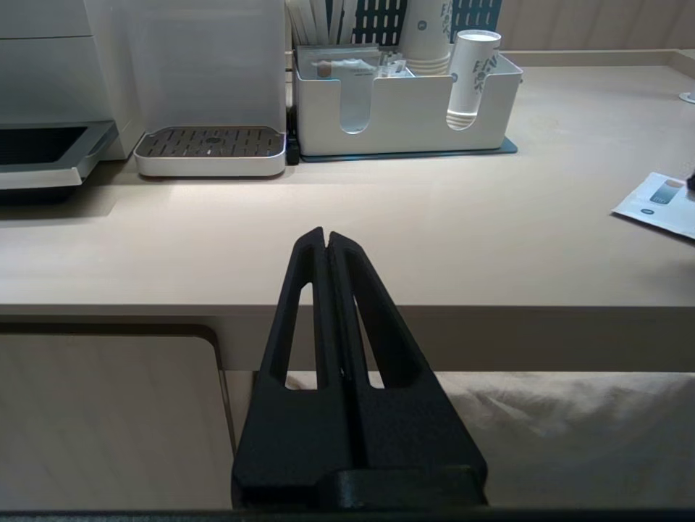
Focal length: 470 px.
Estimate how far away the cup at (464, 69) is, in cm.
56.9
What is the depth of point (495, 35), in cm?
57.7
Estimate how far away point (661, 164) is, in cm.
60.3
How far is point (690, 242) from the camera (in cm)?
47.3
